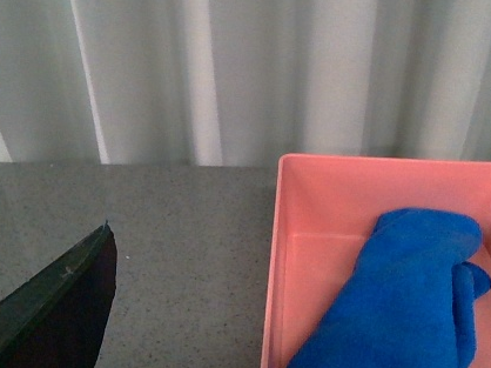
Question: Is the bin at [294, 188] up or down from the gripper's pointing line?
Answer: down

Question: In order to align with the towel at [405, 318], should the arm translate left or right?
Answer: right

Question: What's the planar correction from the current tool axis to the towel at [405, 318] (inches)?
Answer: right 4.2, then down 9.8

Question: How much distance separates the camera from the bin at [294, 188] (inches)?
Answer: 20.4

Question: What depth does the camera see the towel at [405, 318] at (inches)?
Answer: 14.9

